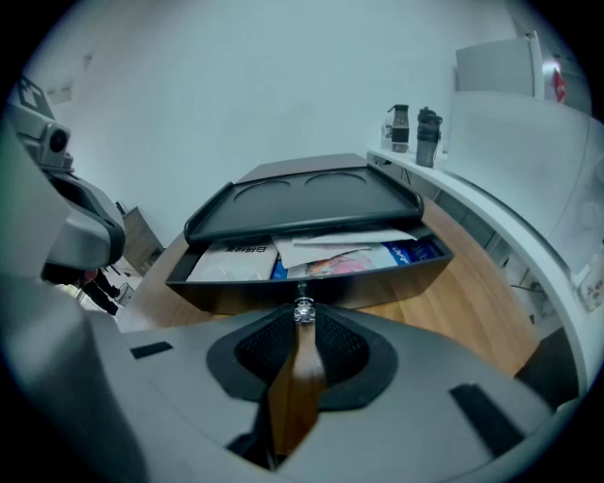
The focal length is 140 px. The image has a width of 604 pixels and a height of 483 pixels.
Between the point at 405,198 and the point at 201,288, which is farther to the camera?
the point at 405,198

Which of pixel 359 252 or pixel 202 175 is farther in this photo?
pixel 202 175

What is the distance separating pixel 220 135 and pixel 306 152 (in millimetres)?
546

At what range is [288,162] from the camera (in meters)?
0.72

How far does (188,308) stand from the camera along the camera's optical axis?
0.464ft

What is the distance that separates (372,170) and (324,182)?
0.273ft

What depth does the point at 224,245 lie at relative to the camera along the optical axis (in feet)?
0.47

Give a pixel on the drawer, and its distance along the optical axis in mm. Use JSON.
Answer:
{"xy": [377, 280], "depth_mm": 106}

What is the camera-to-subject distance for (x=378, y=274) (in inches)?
4.04

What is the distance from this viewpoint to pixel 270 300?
11.6cm

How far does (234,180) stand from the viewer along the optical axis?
88.3 centimetres

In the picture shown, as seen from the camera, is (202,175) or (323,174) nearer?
(323,174)

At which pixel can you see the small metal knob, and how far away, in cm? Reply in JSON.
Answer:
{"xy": [302, 308], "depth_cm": 10.4}

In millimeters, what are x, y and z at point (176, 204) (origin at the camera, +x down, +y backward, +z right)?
(-295, -995, -1131)

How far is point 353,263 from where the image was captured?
0.12 meters

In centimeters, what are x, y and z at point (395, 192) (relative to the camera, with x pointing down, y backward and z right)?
(-5.0, -13.9, 10.2)

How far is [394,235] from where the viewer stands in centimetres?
12.9

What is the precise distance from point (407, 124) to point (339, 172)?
0.70 meters

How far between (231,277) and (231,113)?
0.97 metres
